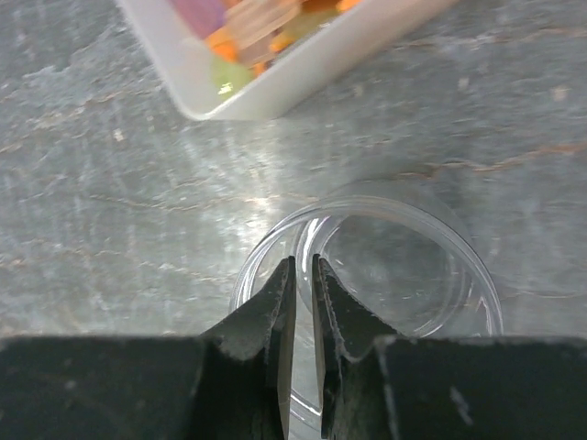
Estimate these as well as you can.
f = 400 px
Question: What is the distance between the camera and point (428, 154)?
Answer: 156 millimetres

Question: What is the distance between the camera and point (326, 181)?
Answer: 171 millimetres

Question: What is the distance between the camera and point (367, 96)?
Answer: 158 millimetres

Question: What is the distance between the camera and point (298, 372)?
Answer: 197 millimetres

